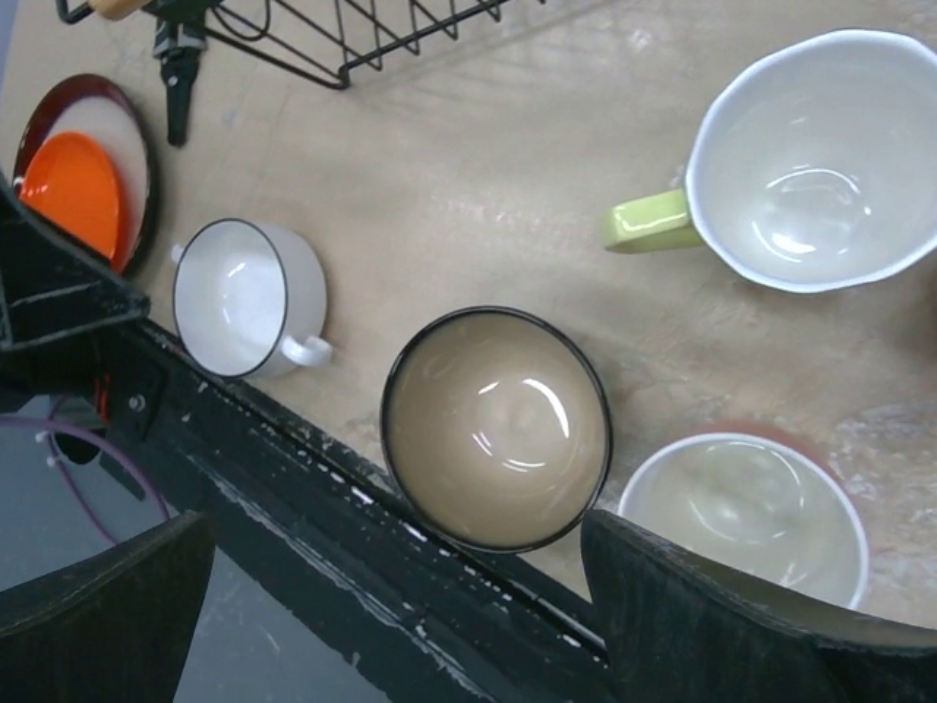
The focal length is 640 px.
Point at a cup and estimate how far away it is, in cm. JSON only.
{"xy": [836, 161], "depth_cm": 24.5}
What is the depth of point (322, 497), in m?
0.451
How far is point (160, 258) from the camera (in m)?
0.536
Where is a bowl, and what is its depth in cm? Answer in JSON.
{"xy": [497, 418], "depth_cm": 38.1}
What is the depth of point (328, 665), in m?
0.446
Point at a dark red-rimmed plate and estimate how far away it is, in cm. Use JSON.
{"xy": [87, 106], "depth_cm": 56.2}
